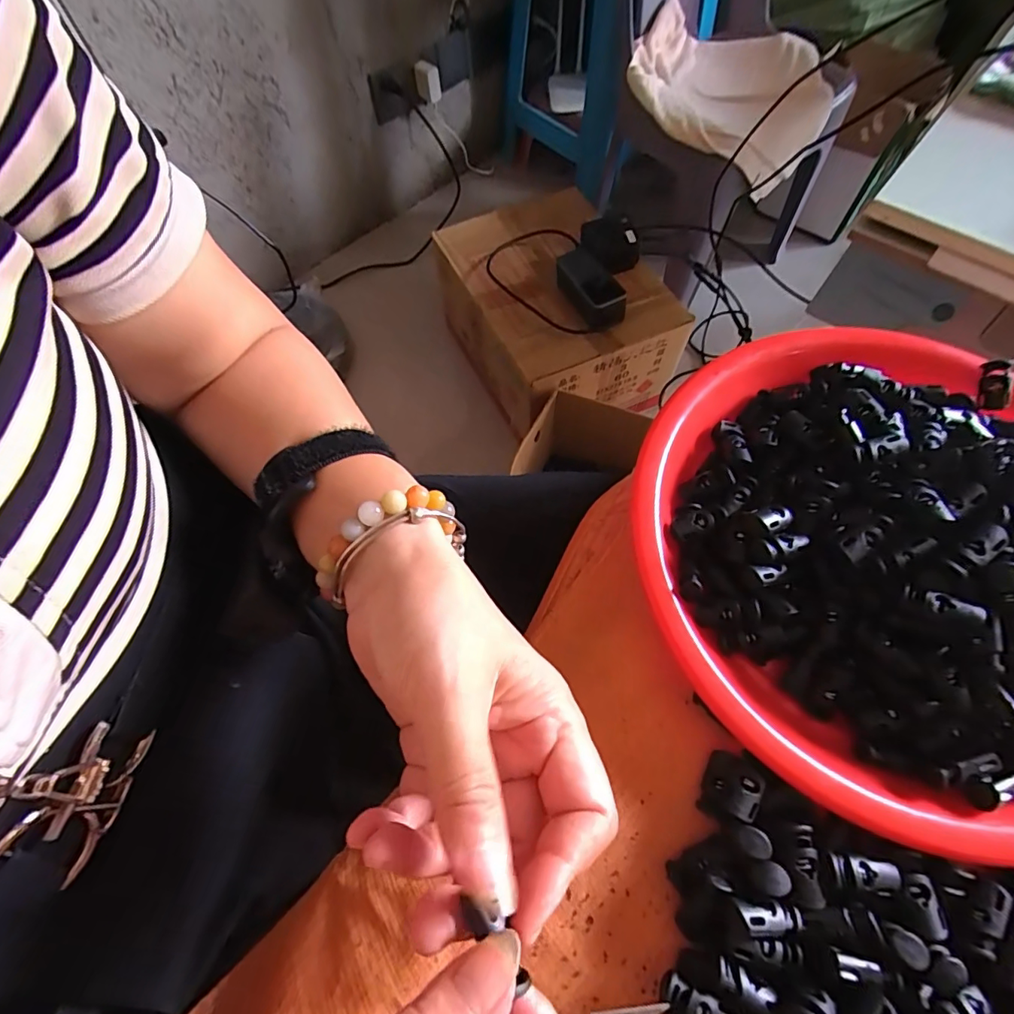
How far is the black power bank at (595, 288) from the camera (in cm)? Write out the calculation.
Edges: (564, 254), (618, 323)
Actual size ~ 13.5 cm
Apparent size = sqrt((618 - 564)**2 + (323 - 254)**2) = 88 px
Focal length ~ 500 px
Depth = focal length * actual size / apparent size = 500 * 13.5 / 88 = 76.7 cm
